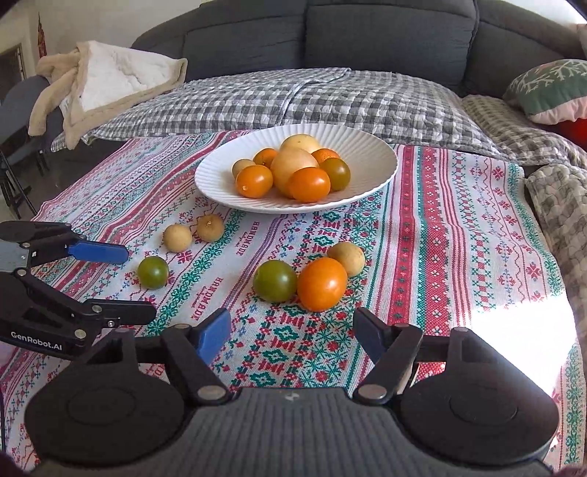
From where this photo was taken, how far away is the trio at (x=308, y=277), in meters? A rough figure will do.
The depth is 0.17m.

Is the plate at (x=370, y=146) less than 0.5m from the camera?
Yes.

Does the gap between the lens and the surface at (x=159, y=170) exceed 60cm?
No.

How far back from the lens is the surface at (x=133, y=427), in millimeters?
It's about 38mm away.

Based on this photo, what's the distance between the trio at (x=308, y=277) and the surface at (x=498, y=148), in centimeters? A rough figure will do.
35cm or so.

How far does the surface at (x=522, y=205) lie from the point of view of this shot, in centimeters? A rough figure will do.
Its depth is about 23cm.

